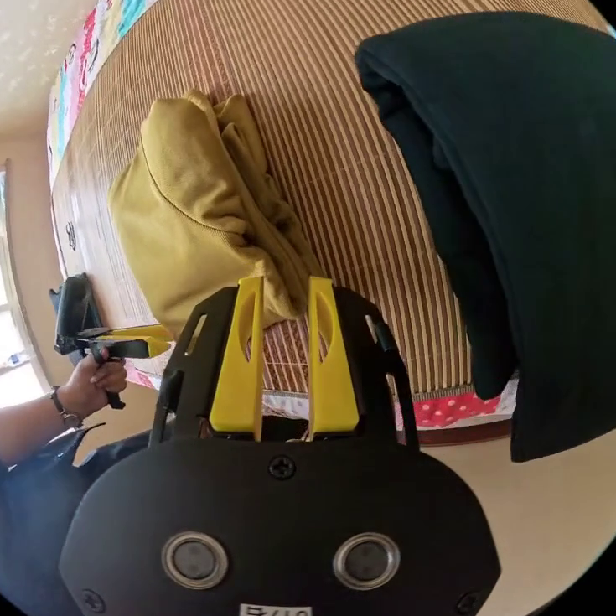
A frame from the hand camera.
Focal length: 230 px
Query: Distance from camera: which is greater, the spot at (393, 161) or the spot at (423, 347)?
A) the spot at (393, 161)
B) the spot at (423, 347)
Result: B
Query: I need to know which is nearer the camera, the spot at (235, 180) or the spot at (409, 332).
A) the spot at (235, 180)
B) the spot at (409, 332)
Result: A
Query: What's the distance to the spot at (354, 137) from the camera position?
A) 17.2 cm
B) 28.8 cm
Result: A
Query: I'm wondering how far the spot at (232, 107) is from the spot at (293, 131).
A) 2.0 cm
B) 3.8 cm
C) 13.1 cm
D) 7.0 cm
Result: D
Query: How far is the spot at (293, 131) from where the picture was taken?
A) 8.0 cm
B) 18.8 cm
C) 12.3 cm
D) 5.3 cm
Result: B
